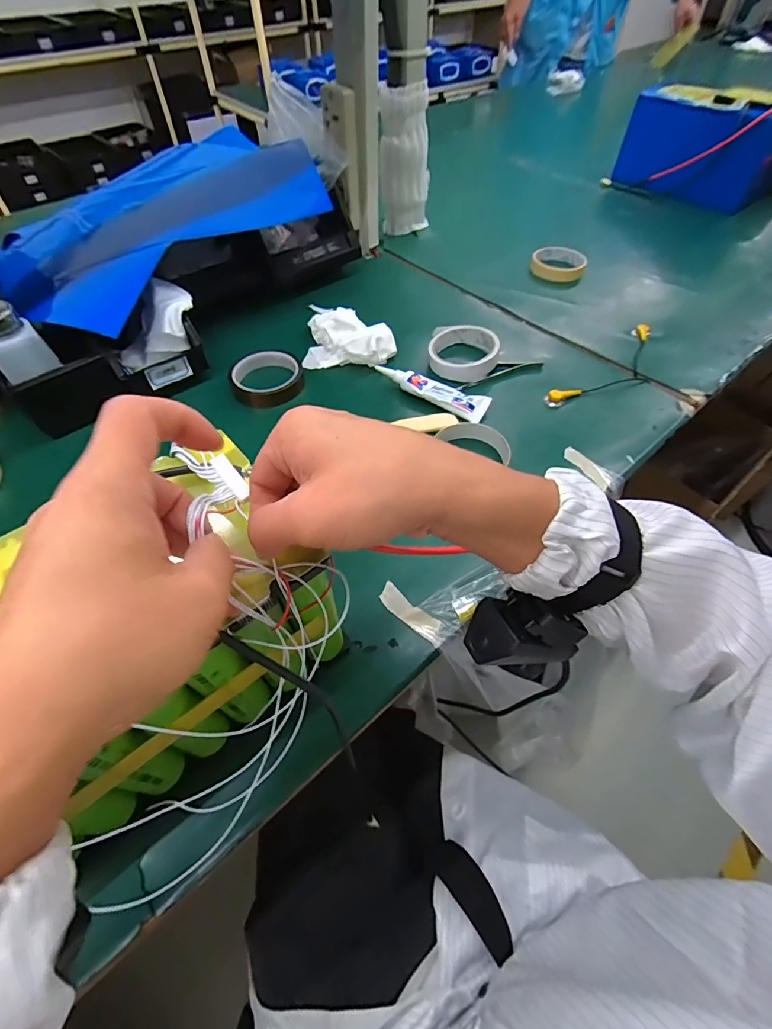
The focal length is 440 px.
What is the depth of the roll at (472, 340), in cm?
57.5
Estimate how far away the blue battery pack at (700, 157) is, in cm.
82.2
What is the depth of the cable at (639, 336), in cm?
55.4
